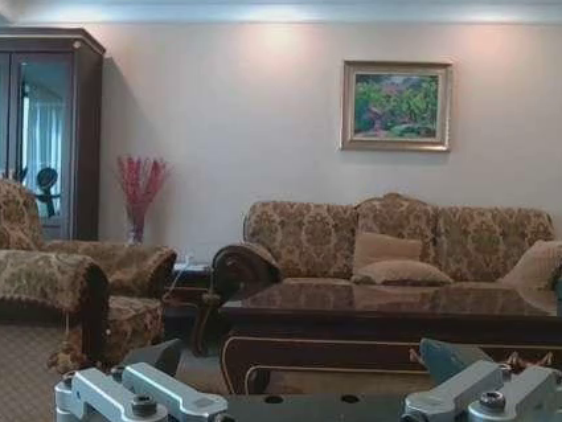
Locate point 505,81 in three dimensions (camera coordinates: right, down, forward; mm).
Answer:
(1637, -943, 3838)

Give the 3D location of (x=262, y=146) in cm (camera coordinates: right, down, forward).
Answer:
(-13.9, -47.7, 388.4)

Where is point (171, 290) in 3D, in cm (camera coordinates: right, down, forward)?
(-63.8, 46.2, 299.8)

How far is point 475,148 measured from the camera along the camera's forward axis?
3823mm

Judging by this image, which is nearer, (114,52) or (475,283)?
(475,283)

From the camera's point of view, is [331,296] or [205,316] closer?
[331,296]

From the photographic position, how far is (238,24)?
3.94 metres

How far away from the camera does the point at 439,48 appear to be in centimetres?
387.1

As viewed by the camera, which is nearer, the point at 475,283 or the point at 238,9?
the point at 475,283

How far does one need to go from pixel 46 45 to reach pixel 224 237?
178.6cm

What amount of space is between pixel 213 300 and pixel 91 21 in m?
2.46

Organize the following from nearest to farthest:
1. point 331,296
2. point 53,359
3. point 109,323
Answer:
point 53,359
point 109,323
point 331,296

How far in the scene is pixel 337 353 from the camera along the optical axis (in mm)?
1682

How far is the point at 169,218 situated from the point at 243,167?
67.4 cm

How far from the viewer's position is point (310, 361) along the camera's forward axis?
1682mm

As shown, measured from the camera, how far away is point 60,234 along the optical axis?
134.96 inches

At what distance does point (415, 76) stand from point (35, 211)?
2750 mm

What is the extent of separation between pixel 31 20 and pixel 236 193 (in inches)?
81.93

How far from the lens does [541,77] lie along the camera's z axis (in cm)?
382.8

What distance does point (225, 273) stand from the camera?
293.5 centimetres

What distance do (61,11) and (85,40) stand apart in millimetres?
639

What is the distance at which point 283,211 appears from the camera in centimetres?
357.2

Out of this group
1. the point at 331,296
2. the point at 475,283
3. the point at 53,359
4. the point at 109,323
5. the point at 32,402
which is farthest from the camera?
the point at 475,283
